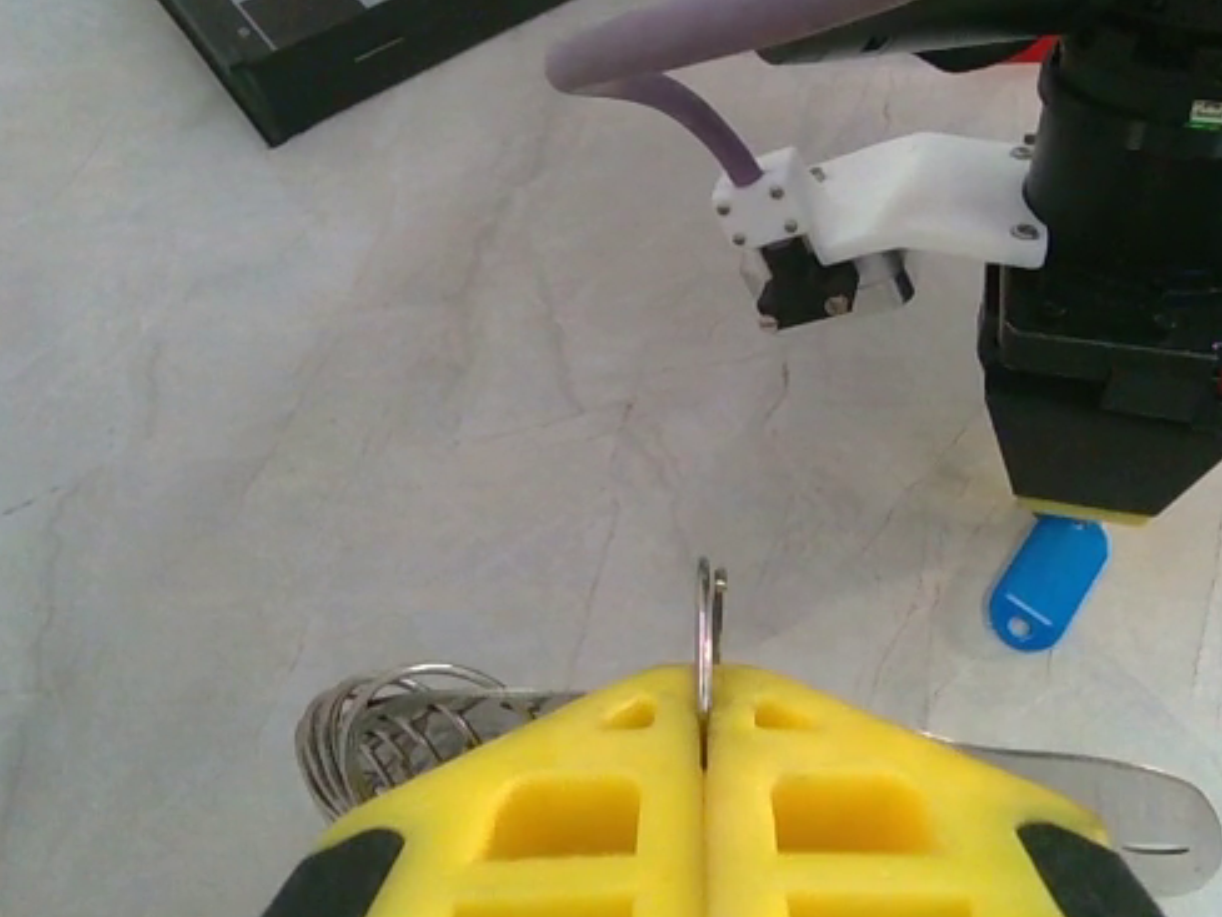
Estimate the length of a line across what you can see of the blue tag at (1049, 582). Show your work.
Actual size ~ 2.3 cm
Opposite edges: (1011, 560), (1084, 603)
Size in pixels = sqrt((1084 - 1011)**2 + (603 - 560)**2) = 85 px
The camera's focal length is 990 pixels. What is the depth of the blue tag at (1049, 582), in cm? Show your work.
Distance from the camera = focal length * actual size / size in pixels = 990 * 2.3 / 85 = 26.8 cm
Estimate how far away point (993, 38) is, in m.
0.17
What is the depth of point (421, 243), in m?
0.38
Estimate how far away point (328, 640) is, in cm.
28.7
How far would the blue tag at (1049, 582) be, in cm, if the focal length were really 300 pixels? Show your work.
Distance from the camera = focal length * actual size / size in pixels = 300 * 2.3 / 85 = 8.1 cm
